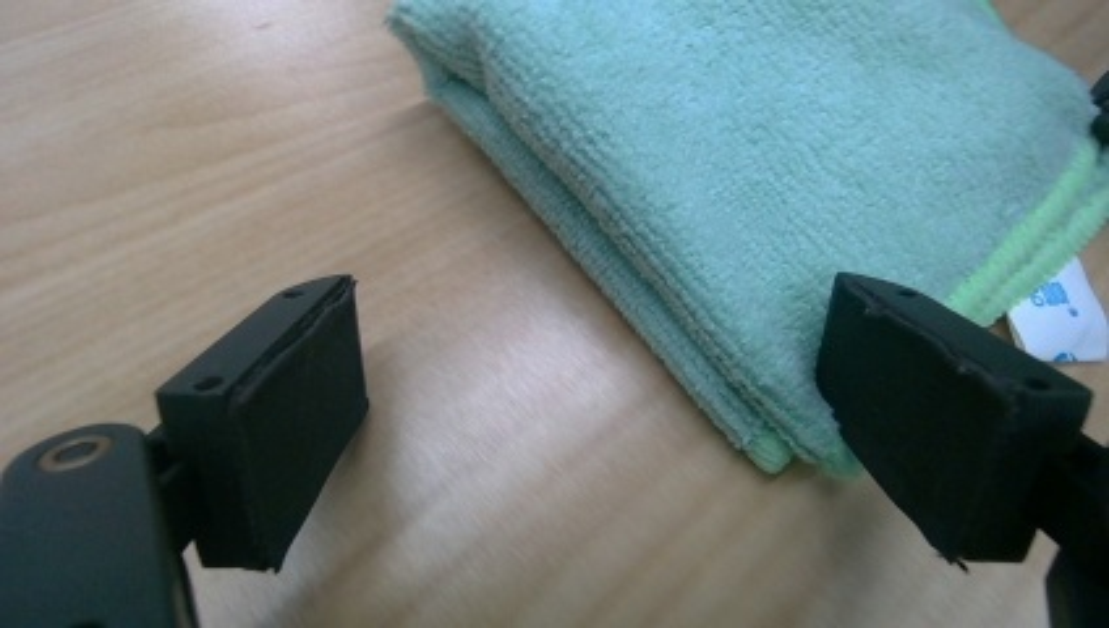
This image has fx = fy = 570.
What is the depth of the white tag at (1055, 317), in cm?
10.6
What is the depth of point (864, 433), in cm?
8.3
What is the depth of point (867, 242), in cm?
10.2
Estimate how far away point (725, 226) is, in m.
0.098
